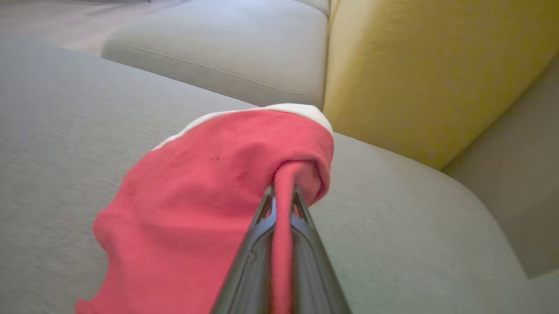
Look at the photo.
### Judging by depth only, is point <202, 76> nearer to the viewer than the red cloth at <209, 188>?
no

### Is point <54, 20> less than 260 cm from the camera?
yes

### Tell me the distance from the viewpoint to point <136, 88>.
approx. 31.0 cm

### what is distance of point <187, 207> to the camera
approx. 11.9 cm

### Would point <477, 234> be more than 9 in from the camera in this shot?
yes

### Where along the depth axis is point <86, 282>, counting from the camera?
approx. 14.0 cm

